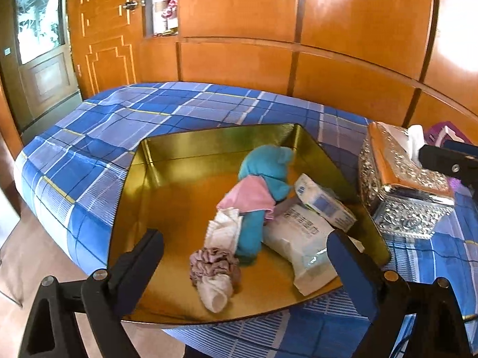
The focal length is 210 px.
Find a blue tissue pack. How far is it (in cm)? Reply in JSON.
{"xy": [324, 203], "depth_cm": 21.0}
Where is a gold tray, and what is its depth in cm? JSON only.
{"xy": [212, 150], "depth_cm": 36.3}
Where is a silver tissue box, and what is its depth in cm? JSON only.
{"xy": [401, 191], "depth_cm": 18.5}
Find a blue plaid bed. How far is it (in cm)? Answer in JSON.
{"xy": [116, 126], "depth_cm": 44.6}
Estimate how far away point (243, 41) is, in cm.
54.2
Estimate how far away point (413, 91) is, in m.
0.441
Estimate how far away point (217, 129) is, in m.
0.344
